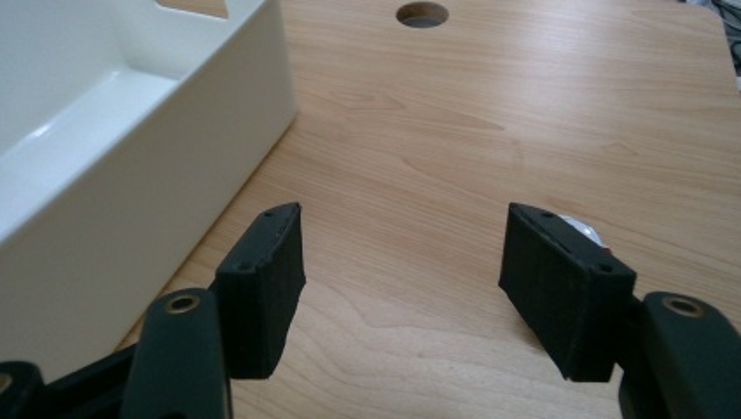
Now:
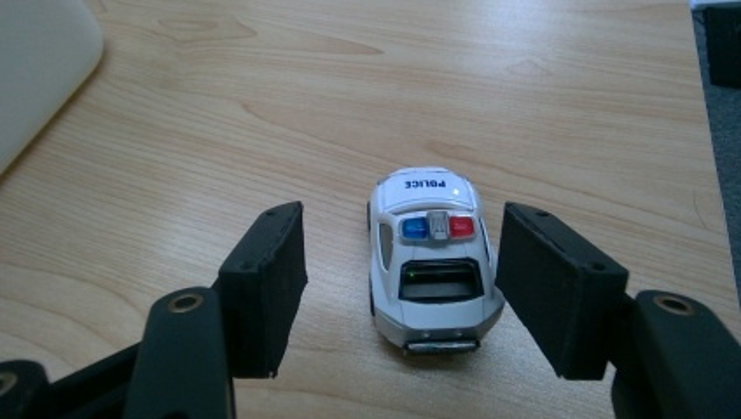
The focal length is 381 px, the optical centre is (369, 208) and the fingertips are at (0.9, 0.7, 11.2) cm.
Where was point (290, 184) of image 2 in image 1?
[448, 219]
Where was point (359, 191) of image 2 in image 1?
[498, 228]
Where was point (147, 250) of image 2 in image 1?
[348, 258]
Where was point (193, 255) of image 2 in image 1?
[383, 264]
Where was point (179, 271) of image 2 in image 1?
[374, 274]
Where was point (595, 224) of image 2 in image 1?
[681, 266]
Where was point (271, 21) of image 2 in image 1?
[415, 99]
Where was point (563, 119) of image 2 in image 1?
[650, 189]
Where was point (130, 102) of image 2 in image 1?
[317, 150]
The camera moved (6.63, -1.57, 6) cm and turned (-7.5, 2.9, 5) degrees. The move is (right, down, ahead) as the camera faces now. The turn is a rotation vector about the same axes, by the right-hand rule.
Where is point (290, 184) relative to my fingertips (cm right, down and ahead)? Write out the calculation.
Match in image 1: (448, 219)
Lens distortion: small
Corrected for the turn = (448, 219) rotated by (7.5, -2.9, -5) degrees = (427, 163)
Shift in x = 427 - 290 = 137 px
Pixels from centre = 427 - 369 = 58 px
Depth = (focal length * move right - pixels from centre * move ahead) / shift = (381 * 6.63 - 58 * 6) / 137 = (2526.03 - 348) / 137 = 2178.03 / 137 = 15.9 cm
Right of the camera = (x - centre x) * depth / focal length = (290 - 369) * 15.9 / 381 = -3.3 cm
Down from the camera = (y - centre y) * depth / focal length = (184 - 208) * 15.9 / 381 = -1.0 cm
From the fingertips = (right, down, depth) - fingertips = (-3.3, -1.0, 15.9) - (0.9, 0.7, 11.2) = (-4.2, -1.7, 4.7) cm
Between the fingers? no
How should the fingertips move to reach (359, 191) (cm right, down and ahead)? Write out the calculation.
Match in image 1: (498, 228)
Lens distortion: small
Corrected for the turn = (498, 228) rotated by (7.5, -2.9, -5) degrees = (476, 168)
Shift in x = 476 - 359 = 117 px
Pixels from centre = 476 - 369 = 107 px
Depth = (focal length * move right - pixels from centre * move ahead) / shift = (381 * 6.63 - 107 * 6) / 117 = (2526.03 - 642) / 117 = 1884.03 / 117 = 16.1 cm
Right of the camera = (x - centre x) * depth / focal length = (359 - 369) * 16.1 / 381 = -0.4 cm
Down from the camera = (y - centre y) * depth / focal length = (191 - 208) * 16.1 / 381 = -0.7 cm
From the fingertips = (right, down, depth) - fingertips = (-0.4, -0.7, 16.1) - (0.9, 0.7, 11.2) = (-1.3, -1.4, 4.9) cm
Between the fingers? no
